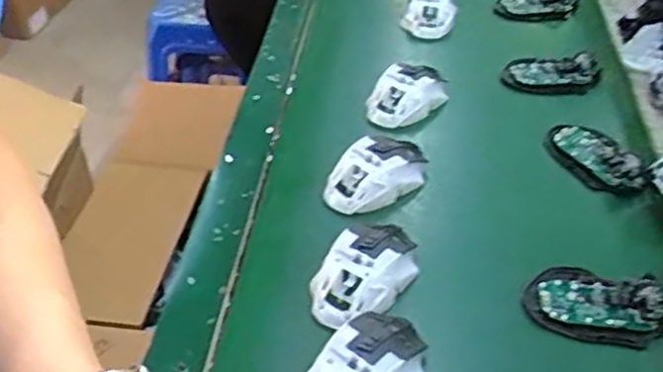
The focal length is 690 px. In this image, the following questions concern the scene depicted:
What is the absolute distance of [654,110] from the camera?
2.504 feet

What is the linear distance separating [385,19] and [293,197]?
362 mm

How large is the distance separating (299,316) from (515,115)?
360mm

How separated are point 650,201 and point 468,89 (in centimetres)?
23.9

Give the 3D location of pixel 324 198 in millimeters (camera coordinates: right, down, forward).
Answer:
(-7, 12, 662)

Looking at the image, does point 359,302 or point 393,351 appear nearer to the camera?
point 393,351

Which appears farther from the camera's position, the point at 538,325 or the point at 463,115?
the point at 463,115

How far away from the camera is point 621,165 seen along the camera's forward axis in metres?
0.678

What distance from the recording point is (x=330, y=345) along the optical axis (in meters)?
0.507

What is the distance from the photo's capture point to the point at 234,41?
1471 millimetres

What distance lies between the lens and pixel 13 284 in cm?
26.0

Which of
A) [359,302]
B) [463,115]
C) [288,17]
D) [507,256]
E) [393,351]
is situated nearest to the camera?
[393,351]

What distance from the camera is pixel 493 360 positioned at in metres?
0.532

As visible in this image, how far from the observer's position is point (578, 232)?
634 millimetres

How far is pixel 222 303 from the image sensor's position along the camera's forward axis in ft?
1.889

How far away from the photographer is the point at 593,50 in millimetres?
819

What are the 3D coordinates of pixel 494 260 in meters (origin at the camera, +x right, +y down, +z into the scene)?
(0.144, 0.066, 0.611)

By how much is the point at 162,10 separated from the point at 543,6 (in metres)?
0.933

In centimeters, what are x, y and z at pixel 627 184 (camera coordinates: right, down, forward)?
(28.9, -0.1, 67.4)

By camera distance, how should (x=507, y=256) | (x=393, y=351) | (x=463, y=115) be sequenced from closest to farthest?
(x=393, y=351) → (x=507, y=256) → (x=463, y=115)

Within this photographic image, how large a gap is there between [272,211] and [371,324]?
0.188m

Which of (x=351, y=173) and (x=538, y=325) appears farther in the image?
(x=351, y=173)

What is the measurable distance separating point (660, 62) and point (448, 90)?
9.80 inches
